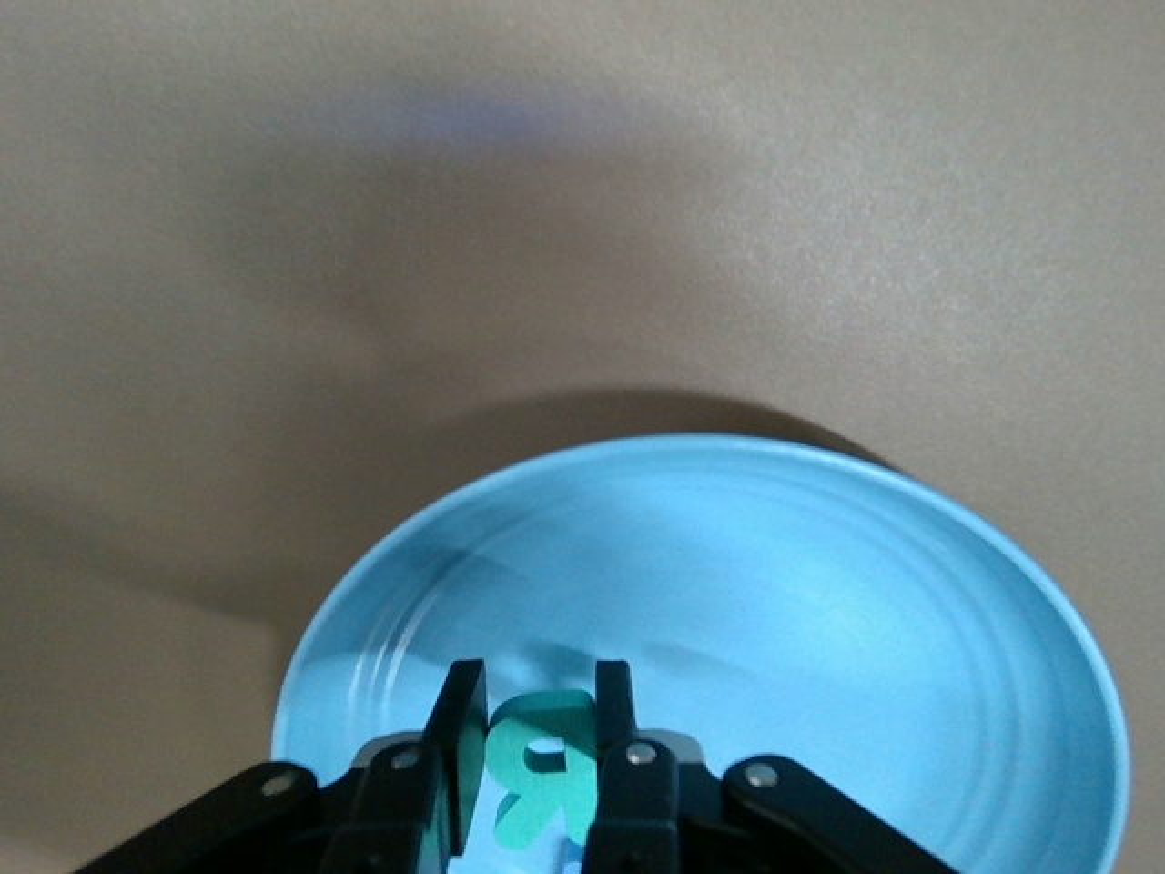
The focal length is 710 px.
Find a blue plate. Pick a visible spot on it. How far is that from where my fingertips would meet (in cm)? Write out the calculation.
Where the fingertips would meet: at (540, 696), depth ≈ 16.4 cm
Blue plate: at (803, 605), depth ≈ 16.7 cm
Ahead = object depth - fingertip depth = 16.7 - 16.4 = 0.3 cm
Right of the fingertips ≈ 6.2 cm
Down from the fingertips ≈ -2.0 cm
Straight-line distance = √(ahead² + right² + down²) = √(0.3² + 6.2² + (-2.0)²) = 6.5 cm
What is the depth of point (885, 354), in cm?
15.0
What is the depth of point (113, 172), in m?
0.147
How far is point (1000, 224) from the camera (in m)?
0.140
